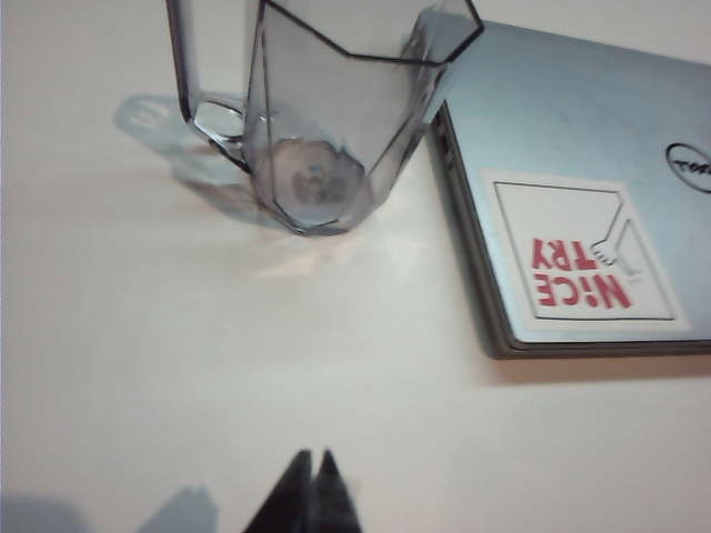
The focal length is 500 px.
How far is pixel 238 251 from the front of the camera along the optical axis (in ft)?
0.727

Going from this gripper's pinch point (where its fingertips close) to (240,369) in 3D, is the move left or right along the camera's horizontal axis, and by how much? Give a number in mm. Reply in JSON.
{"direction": "left", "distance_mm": 39}

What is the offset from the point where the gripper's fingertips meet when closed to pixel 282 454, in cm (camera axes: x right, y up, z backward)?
(-2.1, -3.0, -8.9)

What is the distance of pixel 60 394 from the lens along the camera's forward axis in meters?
0.175

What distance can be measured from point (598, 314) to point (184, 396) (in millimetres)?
180

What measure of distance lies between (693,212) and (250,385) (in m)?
0.262

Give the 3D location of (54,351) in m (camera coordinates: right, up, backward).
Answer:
(-0.111, -0.030, -0.181)

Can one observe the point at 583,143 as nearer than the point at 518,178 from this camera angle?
No

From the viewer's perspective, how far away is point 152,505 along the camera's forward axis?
0.543 feet

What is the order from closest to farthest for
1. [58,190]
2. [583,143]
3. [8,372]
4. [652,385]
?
1. [8,372]
2. [58,190]
3. [652,385]
4. [583,143]

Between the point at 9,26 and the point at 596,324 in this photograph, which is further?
the point at 9,26

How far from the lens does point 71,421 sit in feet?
0.564

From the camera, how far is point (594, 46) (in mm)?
355

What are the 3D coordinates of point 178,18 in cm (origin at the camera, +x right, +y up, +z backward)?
(-6.8, 9.1, -18.4)

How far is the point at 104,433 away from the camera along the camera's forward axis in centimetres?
17.2

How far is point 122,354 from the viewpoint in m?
0.187

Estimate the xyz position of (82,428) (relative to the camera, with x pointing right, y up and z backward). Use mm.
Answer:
(-96, -54, -172)

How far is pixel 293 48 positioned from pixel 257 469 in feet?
0.463

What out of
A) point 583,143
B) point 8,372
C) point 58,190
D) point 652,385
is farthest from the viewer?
point 583,143

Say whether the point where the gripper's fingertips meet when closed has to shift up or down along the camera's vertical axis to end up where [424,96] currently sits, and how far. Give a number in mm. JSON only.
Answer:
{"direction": "up", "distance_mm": 95}

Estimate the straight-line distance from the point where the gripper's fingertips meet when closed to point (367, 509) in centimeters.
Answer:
10.0

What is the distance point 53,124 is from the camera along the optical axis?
0.752ft

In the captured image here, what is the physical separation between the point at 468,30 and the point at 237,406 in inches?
6.21

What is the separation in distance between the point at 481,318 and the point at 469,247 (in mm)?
38

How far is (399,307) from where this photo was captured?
0.229 m

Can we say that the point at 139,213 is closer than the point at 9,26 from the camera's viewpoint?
Yes

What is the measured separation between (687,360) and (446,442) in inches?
5.70
